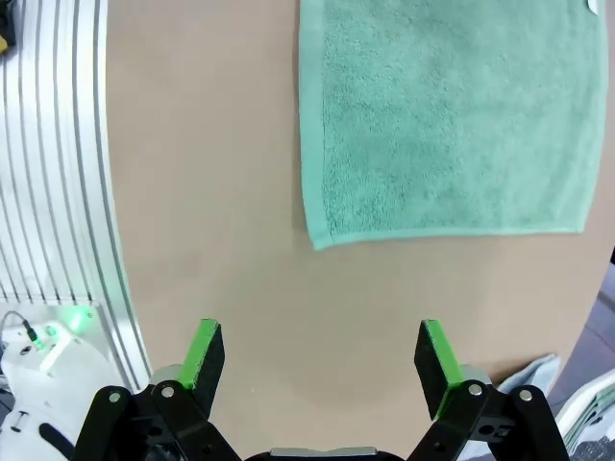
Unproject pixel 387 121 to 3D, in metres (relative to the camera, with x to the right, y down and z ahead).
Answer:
(0.060, -0.089, 0.251)

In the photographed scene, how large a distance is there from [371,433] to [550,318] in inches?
11.07

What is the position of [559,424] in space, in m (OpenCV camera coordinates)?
(0.564, 0.419, 0.555)

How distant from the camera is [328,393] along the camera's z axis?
35.5 centimetres

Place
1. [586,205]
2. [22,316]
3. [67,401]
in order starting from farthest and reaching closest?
1. [22,316]
2. [67,401]
3. [586,205]

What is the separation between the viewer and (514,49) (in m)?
0.24

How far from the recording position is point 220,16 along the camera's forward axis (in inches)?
8.12

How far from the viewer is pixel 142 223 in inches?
10.07

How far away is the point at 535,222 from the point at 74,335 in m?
0.61

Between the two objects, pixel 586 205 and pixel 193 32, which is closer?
pixel 193 32

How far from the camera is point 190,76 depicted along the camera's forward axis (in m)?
0.22

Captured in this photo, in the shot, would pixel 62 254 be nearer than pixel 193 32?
No

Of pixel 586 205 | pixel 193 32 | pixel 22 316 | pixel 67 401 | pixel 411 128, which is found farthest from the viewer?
pixel 22 316

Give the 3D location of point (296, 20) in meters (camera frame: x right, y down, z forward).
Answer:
(-0.009, -0.155, 0.215)

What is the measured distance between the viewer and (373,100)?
24.4 centimetres

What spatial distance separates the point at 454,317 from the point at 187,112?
31.5cm

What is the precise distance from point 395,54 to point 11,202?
497 millimetres

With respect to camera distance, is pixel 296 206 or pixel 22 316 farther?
pixel 22 316

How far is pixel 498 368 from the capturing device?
39.2 centimetres

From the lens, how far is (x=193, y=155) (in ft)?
0.80

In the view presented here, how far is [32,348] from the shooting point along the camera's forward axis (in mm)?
368

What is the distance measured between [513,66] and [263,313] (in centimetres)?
31.6

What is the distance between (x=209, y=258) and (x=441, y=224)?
201 mm
